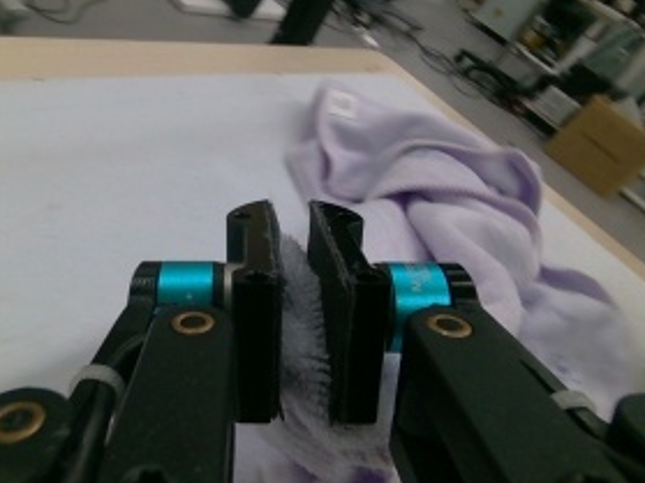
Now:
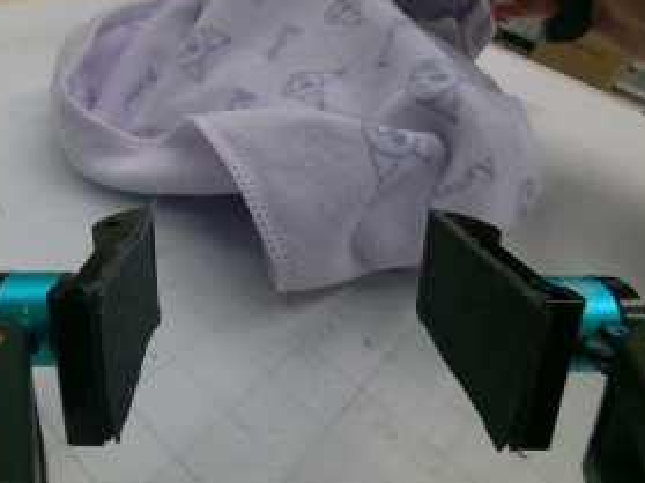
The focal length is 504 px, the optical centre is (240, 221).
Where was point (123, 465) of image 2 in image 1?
out of view
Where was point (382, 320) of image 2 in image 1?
out of view
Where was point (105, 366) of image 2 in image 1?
on the gripper
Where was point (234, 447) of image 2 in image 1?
out of view
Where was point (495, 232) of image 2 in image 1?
on the gripper
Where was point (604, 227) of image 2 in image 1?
out of view
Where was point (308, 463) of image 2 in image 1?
out of view
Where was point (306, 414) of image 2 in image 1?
out of view
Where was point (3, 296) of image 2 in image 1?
on the gripper
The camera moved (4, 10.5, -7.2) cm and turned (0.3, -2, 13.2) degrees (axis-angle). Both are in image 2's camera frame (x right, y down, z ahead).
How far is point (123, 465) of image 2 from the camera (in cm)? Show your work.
In image 1: out of view, so can't triangulate
Depth by eye ≈ 12.9 cm
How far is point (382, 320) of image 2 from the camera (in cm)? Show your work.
In image 1: out of view, so can't triangulate
Depth by eye ≈ 18.8 cm
